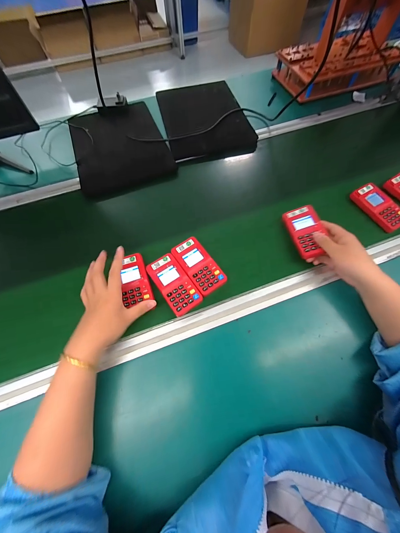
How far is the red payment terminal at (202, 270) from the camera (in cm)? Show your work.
Opposite edges: (181, 242), (216, 289)
True size ≈ 11.9 cm
Apparent size = √((216 − 181)² + (289 − 242)²) = 59 px
Focal length ≈ 210 px
Depth = focal length × true size ÷ apparent size = 210 × 11.9 ÷ 59 = 42.4 cm
